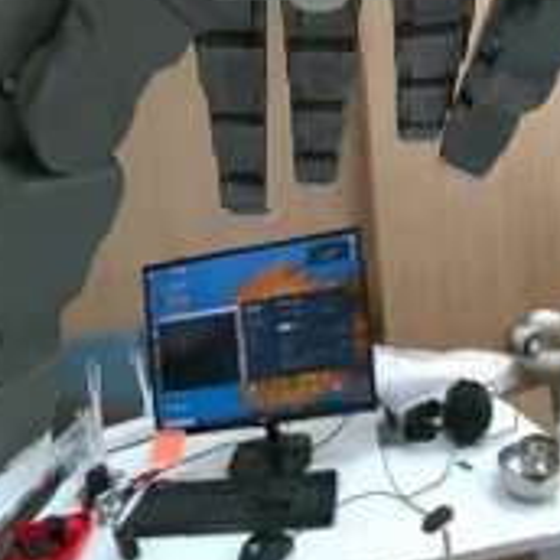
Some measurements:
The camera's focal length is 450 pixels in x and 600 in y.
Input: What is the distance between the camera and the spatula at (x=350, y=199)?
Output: I can't see the spatula here.
Input: How far is pixel (x=288, y=193) from me, looking through this camera?
Output: From where the picture was taken, pixel (x=288, y=193) is about 272.5 centimeters away.
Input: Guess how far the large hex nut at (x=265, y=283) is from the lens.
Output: The camera can't see the large hex nut from here.
